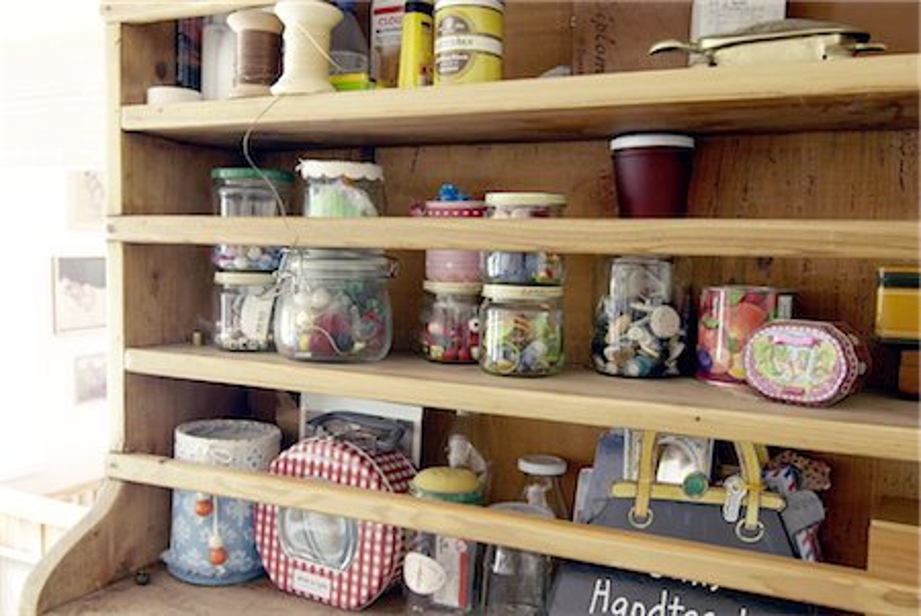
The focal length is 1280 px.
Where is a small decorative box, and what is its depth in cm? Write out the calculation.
Location: (805, 361)
Edge pixels: (746, 359), (868, 365)
Size in pixels = sqrt((868 - 746)^2 + (365 - 359)^2) = 122 px
Actual size: about 10.2 cm
Distance from the camera = focal length * actual size / size in pixels = 1280 * 10.2 / 122 = 107.0 cm
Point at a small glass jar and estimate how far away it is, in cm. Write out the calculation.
Location: (439, 553)
Edge pixels: (441, 612), (447, 467)
Size in pixels = sqrt((447 - 441)^2 + (612 - 467)^2) = 145 px
Actual size: about 13.7 cm
Distance from the camera = focal length * actual size / size in pixels = 1280 * 13.7 / 145 = 120.9 cm
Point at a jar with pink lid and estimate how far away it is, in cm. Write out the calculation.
Location: (451, 256)
Edge pixels: (451, 185), (453, 281)
Size in pixels = sqrt((453 - 451)^2 + (281 - 185)^2) = 96 px
Actual size: about 9.2 cm
Distance from the camera = focal length * actual size / size in pixels = 1280 * 9.2 / 96 = 122.7 cm
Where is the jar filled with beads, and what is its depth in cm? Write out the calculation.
Location: (334, 308)
Edge pixels: (277, 305), (389, 310)
Size in pixels = sqrt((389 - 277)^2 + (310 - 305)^2) = 112 px
Actual size: about 10.8 cm
Distance from the camera = focal length * actual size / size in pixels = 1280 * 10.8 / 112 = 123.4 cm
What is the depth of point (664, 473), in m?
1.144
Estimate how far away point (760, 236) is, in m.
1.015
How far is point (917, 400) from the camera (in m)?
1.090
